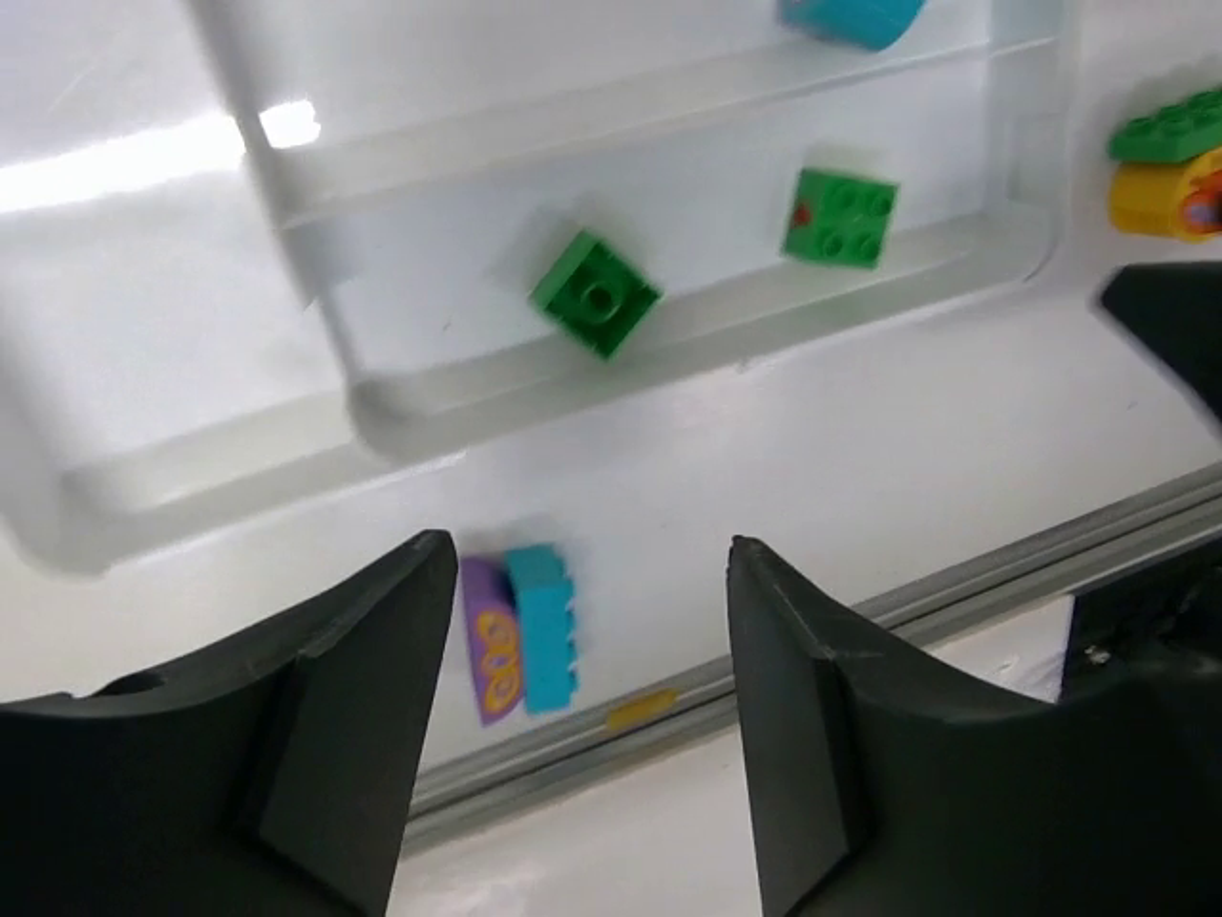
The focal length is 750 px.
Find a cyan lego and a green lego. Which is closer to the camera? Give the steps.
Cyan lego: at (537, 572), depth ≈ 29.8 cm
Green lego: at (592, 291), depth ≈ 25.4 cm
Comparison: 25.4 < 29.8
Closer: green lego
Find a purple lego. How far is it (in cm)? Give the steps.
Position in the image: (493, 644)
Edges: (484, 558), (502, 717)
Span in the image = √((502 − 484)² + (717 − 558)²) = 160 px
Real span ≈ 6.6 cm
Depth = focal length × real span / span in the image = 750 × 6.6 / 160 = 30.9 cm
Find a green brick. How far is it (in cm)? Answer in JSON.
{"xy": [1180, 132], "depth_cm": 29.5}
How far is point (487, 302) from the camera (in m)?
0.264
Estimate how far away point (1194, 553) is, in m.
0.442
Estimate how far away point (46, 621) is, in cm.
26.8
